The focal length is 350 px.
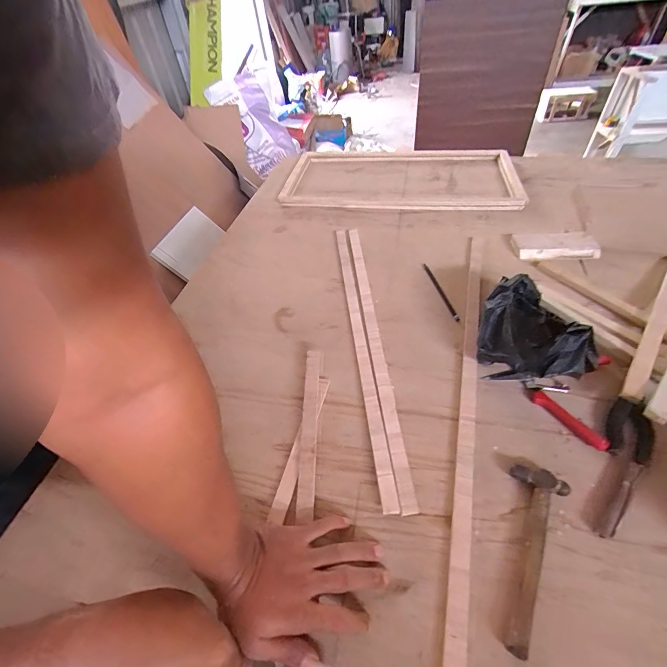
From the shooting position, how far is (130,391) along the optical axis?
0.661ft

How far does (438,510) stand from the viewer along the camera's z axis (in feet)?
1.376

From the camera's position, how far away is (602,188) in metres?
0.892

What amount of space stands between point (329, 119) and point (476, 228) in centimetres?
194.2

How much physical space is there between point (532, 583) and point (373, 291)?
0.497 metres

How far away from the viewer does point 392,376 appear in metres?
0.553

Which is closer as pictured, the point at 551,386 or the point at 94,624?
the point at 94,624

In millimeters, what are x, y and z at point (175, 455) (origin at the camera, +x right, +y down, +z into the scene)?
(-105, 81, 231)

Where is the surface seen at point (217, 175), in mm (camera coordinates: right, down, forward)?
(-574, -783, 1721)

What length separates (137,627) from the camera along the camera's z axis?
24.9 centimetres

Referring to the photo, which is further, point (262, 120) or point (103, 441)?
point (262, 120)

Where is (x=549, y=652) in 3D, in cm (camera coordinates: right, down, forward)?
(20.4, 30.1, 32.8)

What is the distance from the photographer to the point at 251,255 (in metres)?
0.800

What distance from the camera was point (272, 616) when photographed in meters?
0.326

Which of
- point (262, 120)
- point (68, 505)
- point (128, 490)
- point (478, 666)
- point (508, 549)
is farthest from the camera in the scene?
point (262, 120)

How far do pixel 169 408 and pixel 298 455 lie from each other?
10.71 inches

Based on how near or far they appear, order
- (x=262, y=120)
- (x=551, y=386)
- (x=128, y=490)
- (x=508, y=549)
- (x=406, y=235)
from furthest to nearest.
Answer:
(x=262, y=120), (x=406, y=235), (x=551, y=386), (x=508, y=549), (x=128, y=490)

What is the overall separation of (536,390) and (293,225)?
25.20 inches

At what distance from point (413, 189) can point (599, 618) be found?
0.906m

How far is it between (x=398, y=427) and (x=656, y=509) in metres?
0.299

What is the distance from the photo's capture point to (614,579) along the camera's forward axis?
0.357m

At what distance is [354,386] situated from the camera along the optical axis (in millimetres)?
545

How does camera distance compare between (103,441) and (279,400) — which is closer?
(103,441)
